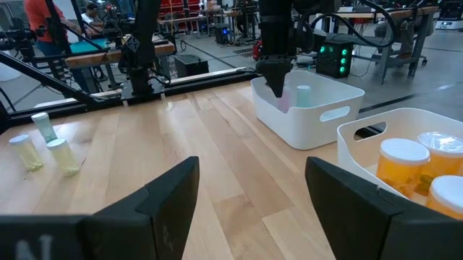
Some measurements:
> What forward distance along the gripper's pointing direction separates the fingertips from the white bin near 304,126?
Approximately 25.5 cm
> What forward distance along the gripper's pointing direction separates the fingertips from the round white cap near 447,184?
Approximately 8.9 cm
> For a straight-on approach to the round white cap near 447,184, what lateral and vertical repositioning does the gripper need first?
19.0 cm to the right / 6.7 cm down
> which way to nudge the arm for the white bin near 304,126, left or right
Right
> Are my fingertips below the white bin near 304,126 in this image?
Yes
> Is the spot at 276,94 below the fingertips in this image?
No
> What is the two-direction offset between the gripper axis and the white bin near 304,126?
10.6 cm to the right / 6.9 cm down
